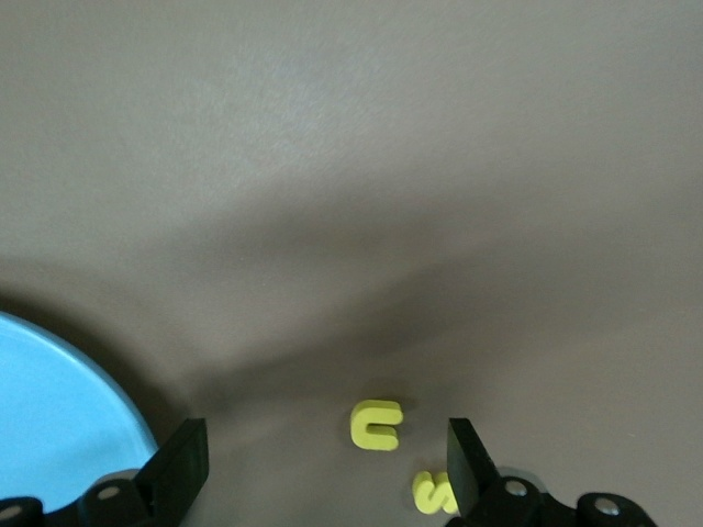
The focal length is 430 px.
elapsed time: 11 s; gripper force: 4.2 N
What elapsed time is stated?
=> 11 s
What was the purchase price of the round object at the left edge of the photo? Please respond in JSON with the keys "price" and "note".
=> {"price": null, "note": "The price cannot be determined from the photo."}
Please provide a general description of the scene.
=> A plain greyish surface with soft shadows fills most of the view. Part of a round blue object appears at the lower left, and two small yellow, letter-like pieces lie near the bottom. The black fingers of a gripper extend into the frame from the lower edge.
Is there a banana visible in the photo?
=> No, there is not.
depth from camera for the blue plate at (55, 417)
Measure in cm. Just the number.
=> 19.4
